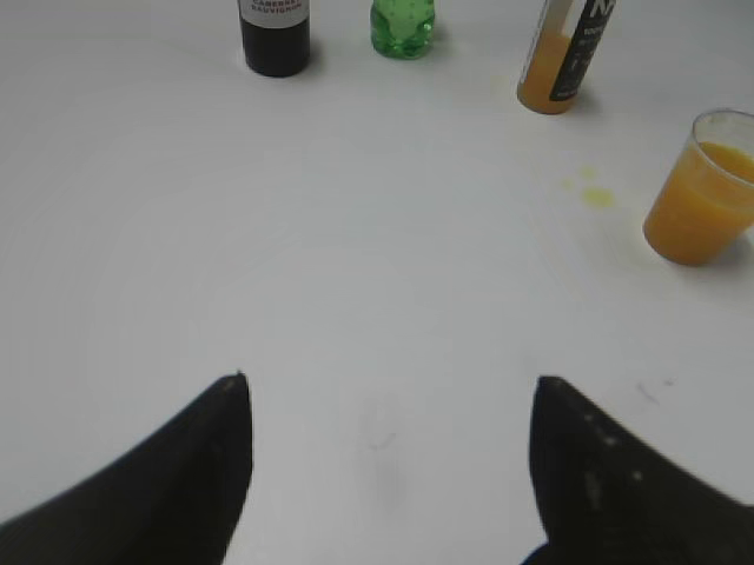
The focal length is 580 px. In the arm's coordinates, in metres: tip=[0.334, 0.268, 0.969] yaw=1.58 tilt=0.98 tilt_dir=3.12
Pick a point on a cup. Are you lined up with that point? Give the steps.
Cup: pixel (702, 208)
Where the gripper would land if lowered vertically: below the image
Gap right in the image: about 0.203 m
Gap up in the image: about 0.197 m
Image right, in the arm's axes = (cos(yaw), sin(yaw)) = (cos(1.58), sin(1.58)) = (-0.009, 1.000)
Image up, in the arm's axes = (-sin(yaw), cos(yaw)) = (-1.000, -0.009)
Move = gap right * image right + gap up * image up = 0.203 * (-0.009, 1.000) + 0.197 * (-1.000, -0.009) = (-0.199, 0.201) m
Goal = tip + move = (0.334, 0.268) + (-0.199, 0.201) = (0.135, 0.469) m
Length of the move = sqrt((-0.199)^2 + 0.201^2) = 0.283 m
Lined up (within 0.02 m)? 0.283 >= 0.02, so no
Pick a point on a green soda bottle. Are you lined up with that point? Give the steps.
Green soda bottle: pixel (402, 22)
Where the gripper would land if lowered vertically: below the image
Gap right in the image: about 0.021 m
Gap up in the image: about 0.417 m
Image right, in the arm's axes = (cos(yaw), sin(yaw)) = (cos(1.58), sin(1.58)) = (-0.009, 1.000)
Image up, in the arm's axes = (-sin(yaw), cos(yaw)) = (-1.000, -0.009)
Move = gap right * image right + gap up * image up = 0.021 * (-0.009, 1.000) + 0.417 * (-1.000, -0.009) = (-0.417, 0.017) m
Goal = tip + move = (0.334, 0.268) + (-0.417, 0.017) = (-0.083, 0.285) m
Length of the move = sqrt((-0.417)^2 + 0.017^2) = 0.417 m
Lined up (within 0.02 m)? 0.417 >= 0.02, so no
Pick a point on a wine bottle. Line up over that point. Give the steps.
Wine bottle: pixel (273, 24)
Where the gripper would land if lowered vertically: below the image
Gap right in the image: about -0.083 m
Gap up in the image: about 0.386 m
Image right, in the arm's axes = (cos(yaw), sin(yaw)) = (cos(1.58), sin(1.58)) = (-0.009, 1.000)
Image up, in the arm's axes = (-sin(yaw), cos(yaw)) = (-1.000, -0.009)
Move = gap right * image right + gap up * image up = -0.083 * (-0.009, 1.000) + 0.386 * (-1.000, -0.009) = (-0.385, -0.086) m
Goal = tip + move = (0.334, 0.268) + (-0.385, -0.086) = (-0.051, 0.182) m
Length of the move = sqrt((-0.385)^2 + (-0.086)^2) = 0.394 m
Lined up before moving (within 0.02 m)? 0.394 >= 0.02, so no
